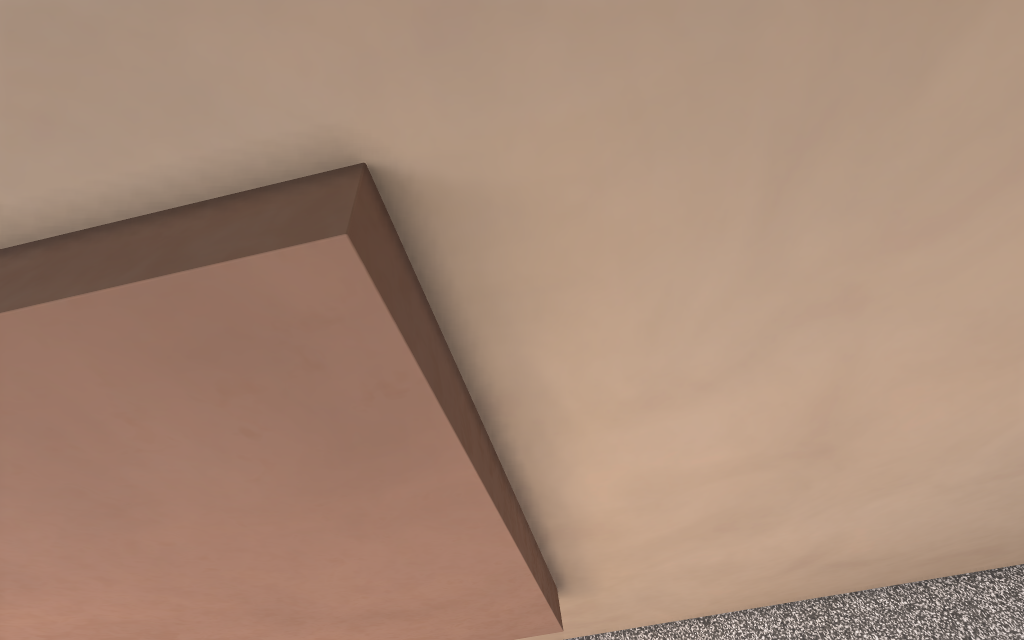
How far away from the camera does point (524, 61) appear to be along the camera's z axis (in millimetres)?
399

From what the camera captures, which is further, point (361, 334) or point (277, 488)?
point (277, 488)

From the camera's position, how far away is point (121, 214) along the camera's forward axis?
18.09 inches

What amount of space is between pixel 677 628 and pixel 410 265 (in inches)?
87.24

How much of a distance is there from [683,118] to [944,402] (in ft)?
2.88

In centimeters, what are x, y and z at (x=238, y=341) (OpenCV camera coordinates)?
(-25.2, 2.0, 43.2)

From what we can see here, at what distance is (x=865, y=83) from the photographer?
44.3cm

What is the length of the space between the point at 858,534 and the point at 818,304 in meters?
1.21

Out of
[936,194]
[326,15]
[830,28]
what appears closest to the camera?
[326,15]

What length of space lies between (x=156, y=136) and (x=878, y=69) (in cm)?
65.8

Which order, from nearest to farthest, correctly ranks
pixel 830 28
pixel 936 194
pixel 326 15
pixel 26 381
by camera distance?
pixel 326 15 < pixel 830 28 < pixel 26 381 < pixel 936 194

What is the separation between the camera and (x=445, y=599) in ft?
3.50

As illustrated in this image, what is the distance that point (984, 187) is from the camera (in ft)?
1.79

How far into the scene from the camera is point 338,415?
52.8 centimetres

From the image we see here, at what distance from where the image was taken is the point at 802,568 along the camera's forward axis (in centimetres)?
164.8

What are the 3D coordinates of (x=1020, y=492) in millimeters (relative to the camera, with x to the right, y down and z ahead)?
(1429, 485, 1314)

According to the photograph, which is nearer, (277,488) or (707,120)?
(707,120)

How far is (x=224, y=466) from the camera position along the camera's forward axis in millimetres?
579

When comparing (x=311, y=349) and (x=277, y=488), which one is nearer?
(x=311, y=349)

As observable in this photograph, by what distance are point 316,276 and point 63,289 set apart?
212 millimetres

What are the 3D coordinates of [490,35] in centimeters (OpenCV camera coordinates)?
(-1.8, -23.3, 38.3)

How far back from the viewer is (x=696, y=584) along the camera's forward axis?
165.4 cm

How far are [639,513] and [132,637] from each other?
1.17 m
